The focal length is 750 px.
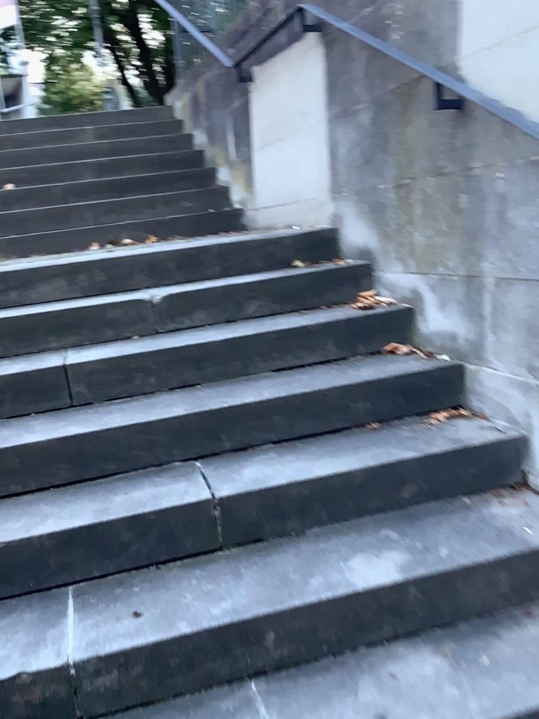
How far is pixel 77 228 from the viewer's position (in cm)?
444

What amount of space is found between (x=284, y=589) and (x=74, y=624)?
1.57ft

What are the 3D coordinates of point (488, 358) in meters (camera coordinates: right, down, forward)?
(0.67, 0.00, 2.29)

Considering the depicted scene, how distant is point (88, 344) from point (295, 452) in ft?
2.95

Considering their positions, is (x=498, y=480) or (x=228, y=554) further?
(x=498, y=480)

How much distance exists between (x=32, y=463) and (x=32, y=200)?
298 cm

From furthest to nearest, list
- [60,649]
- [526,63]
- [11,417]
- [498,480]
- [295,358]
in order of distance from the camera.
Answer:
[295,358]
[11,417]
[498,480]
[526,63]
[60,649]

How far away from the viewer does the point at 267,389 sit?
2323 mm

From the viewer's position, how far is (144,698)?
158 centimetres

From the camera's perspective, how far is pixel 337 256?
3.11 m

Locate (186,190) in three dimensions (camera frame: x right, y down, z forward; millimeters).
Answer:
(-546, -1119, 4967)

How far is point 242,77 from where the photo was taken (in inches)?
180

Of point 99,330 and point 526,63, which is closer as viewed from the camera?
point 526,63

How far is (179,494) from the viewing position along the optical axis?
1952 millimetres

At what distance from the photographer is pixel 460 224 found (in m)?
2.35

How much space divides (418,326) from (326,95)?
1.23 meters

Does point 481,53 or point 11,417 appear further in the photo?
point 11,417

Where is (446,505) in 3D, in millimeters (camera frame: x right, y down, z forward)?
(484, 399, 2038)

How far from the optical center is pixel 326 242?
316cm

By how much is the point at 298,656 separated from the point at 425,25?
197cm

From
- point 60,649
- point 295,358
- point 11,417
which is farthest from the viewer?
point 295,358

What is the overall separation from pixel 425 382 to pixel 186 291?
3.32 feet

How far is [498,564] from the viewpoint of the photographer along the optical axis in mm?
1742
